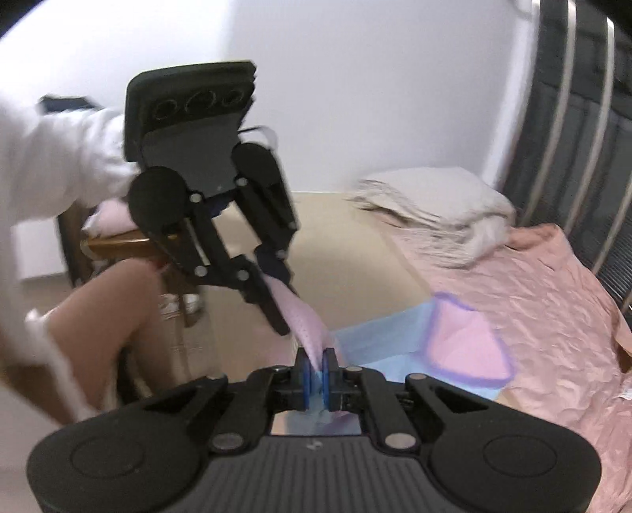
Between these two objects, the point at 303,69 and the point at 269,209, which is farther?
the point at 303,69

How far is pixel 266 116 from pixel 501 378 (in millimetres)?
615

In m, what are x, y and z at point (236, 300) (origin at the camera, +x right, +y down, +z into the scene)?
(-0.094, 0.017, 0.335)

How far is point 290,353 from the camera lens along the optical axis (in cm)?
28.5

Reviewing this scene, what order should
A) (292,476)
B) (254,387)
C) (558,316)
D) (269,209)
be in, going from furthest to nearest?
(558,316) → (269,209) → (254,387) → (292,476)

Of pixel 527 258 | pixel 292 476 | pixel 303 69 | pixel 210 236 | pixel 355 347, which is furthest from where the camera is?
pixel 527 258

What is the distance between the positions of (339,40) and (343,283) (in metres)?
0.522

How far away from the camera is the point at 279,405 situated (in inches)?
3.65

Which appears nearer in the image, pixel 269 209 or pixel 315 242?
pixel 269 209

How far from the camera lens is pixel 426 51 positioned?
1.725 feet

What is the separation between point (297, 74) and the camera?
0.491m

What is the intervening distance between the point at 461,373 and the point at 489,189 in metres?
0.469

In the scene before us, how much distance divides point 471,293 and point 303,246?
28.1 centimetres

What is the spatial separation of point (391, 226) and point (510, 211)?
295mm

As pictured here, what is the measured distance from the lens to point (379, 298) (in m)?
0.386

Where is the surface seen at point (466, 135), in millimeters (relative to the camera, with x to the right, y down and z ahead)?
(460, -464, 736)

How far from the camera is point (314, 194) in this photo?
662 mm

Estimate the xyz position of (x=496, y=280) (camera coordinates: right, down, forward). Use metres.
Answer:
(0.333, -0.010, 0.475)

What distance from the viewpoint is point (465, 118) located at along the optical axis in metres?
0.696

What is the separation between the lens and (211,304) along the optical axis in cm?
32.3

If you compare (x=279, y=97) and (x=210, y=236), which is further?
(x=279, y=97)

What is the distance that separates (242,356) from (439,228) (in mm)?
403

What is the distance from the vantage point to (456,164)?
31.39 inches
